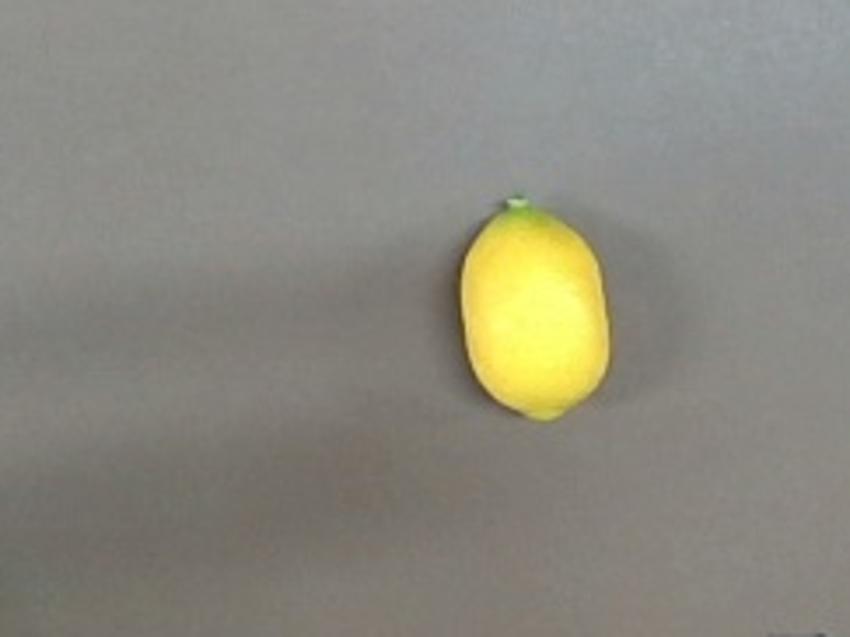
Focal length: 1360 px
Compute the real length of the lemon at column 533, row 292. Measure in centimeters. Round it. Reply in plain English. 9 cm end to end.
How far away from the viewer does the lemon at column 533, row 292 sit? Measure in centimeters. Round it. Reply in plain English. That's 55 cm.
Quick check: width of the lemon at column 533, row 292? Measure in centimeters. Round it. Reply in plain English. 6 cm, roughly.
